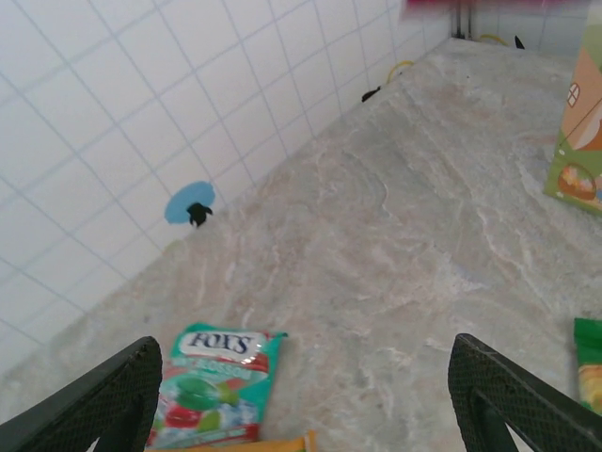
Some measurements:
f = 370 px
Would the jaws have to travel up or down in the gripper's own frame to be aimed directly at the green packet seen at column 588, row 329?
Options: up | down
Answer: down
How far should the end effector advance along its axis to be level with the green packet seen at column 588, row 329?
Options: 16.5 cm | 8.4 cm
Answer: 16.5 cm
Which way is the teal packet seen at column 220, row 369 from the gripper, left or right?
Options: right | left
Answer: left
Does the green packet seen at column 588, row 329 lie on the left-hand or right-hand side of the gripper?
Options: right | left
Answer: right
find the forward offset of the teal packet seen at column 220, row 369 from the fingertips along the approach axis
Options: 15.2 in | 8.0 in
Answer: 8.0 in
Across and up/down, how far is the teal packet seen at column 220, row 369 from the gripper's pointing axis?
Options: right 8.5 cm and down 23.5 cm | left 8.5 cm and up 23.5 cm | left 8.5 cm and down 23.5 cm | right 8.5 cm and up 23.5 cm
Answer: left 8.5 cm and down 23.5 cm
